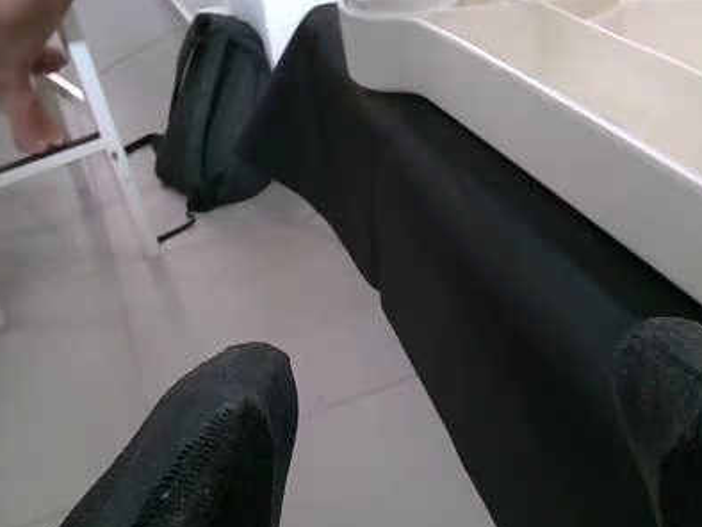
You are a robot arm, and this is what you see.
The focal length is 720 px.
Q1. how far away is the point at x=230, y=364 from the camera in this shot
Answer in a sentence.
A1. The estimated depth of the point at x=230, y=364 from the camera is 91 millimetres.

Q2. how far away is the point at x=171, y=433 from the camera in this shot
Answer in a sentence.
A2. The estimated depth of the point at x=171, y=433 from the camera is 76 millimetres.

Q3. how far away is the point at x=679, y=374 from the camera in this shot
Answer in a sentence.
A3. The estimated depth of the point at x=679, y=374 from the camera is 81 millimetres.

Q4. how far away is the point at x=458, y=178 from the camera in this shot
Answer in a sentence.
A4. The estimated depth of the point at x=458, y=178 from the camera is 287 millimetres.

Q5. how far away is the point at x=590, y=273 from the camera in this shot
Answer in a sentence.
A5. The estimated depth of the point at x=590, y=273 from the camera is 223 millimetres.

